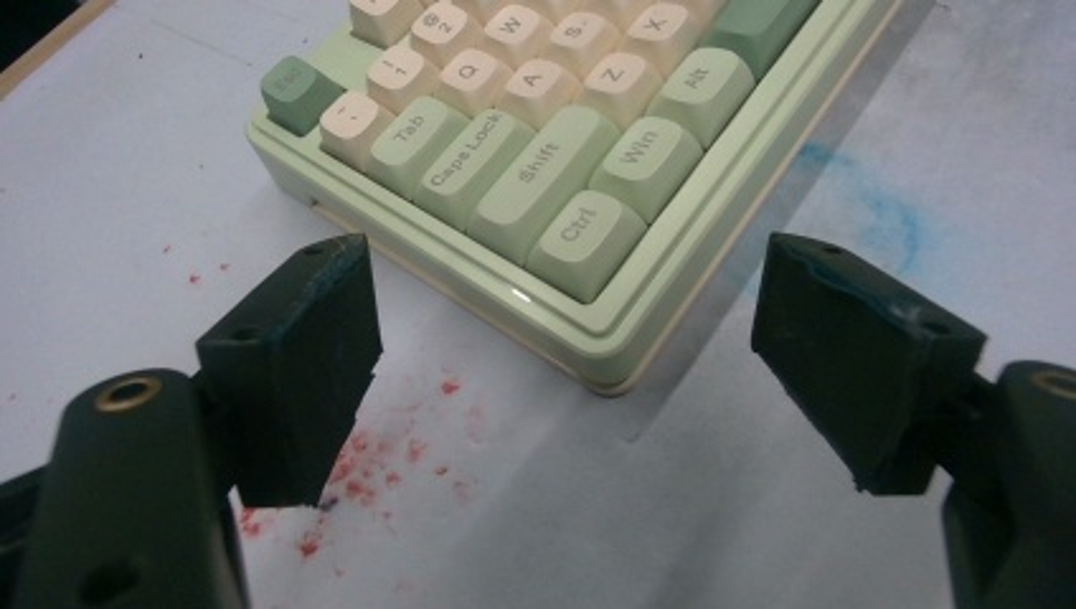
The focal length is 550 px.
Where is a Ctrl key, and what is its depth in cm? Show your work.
Location: (595, 232)
Opposite edges: (555, 285), (617, 202)
Apparent size = sqrt((617 - 555)^2 + (285 - 202)^2) = 104 px
Actual size ≈ 2.2 cm
Distance = focal length * actual size / apparent size = 550 * 2.2 / 104 = 11.6 cm
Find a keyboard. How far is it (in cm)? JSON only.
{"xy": [551, 143], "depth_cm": 13.0}
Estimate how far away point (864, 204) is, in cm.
13.3
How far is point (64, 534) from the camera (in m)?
0.051
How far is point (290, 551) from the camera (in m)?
0.132
